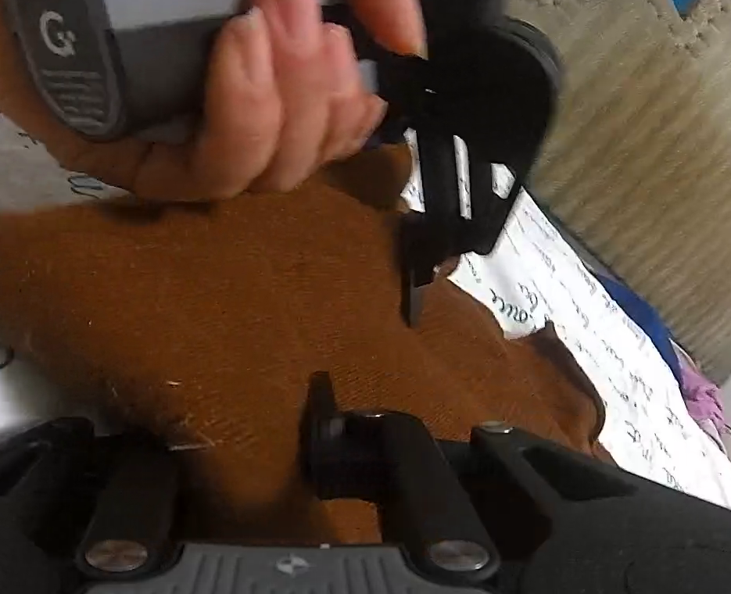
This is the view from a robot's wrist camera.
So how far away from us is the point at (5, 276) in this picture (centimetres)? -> 10 centimetres.
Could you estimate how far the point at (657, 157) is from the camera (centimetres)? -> 124 centimetres.
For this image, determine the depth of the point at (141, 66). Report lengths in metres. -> 0.08 metres.
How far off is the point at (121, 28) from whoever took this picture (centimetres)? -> 7 centimetres.
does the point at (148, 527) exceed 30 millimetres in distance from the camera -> Yes.
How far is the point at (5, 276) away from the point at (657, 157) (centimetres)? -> 142 centimetres.
